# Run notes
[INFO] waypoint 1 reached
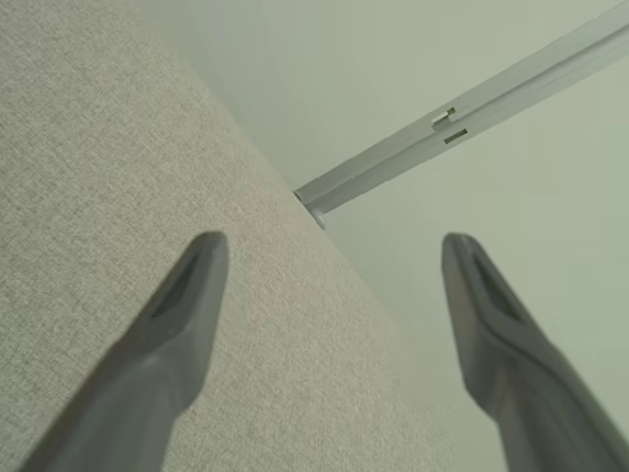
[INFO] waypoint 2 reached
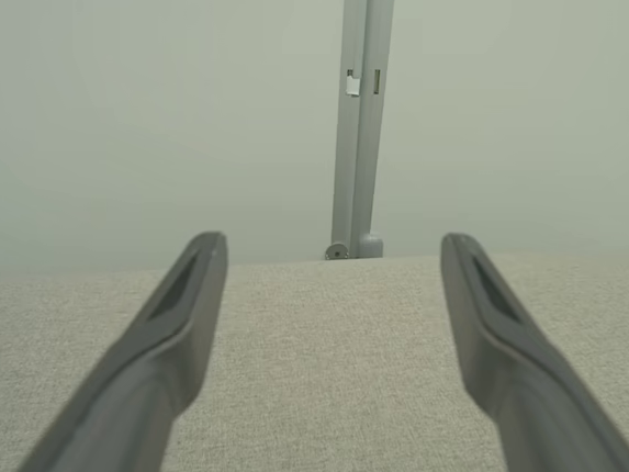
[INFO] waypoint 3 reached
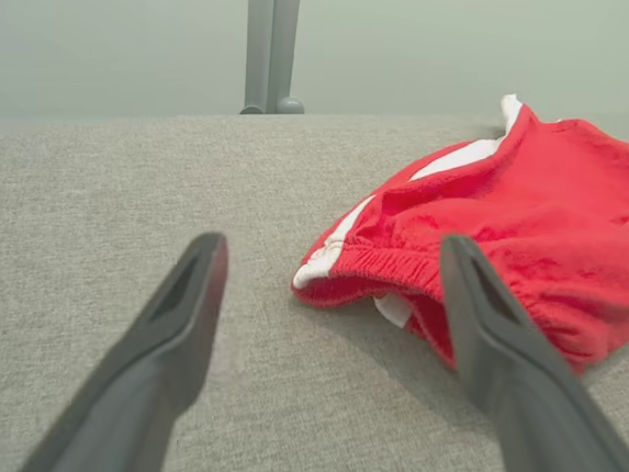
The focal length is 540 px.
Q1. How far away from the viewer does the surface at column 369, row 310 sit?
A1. 24.0 centimetres

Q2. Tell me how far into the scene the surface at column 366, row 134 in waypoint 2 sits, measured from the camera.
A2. 79.7 centimetres

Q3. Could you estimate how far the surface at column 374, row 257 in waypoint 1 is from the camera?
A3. 91.3 centimetres

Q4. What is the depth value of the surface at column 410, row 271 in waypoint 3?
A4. 19.9 centimetres

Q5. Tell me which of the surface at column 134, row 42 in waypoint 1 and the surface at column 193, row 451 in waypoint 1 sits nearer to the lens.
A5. The surface at column 193, row 451 in waypoint 1

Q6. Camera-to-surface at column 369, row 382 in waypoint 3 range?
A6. 21.0 centimetres

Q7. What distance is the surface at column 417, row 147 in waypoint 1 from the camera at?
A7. 79.0 centimetres

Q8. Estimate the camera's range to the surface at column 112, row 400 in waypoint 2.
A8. 6.9 centimetres

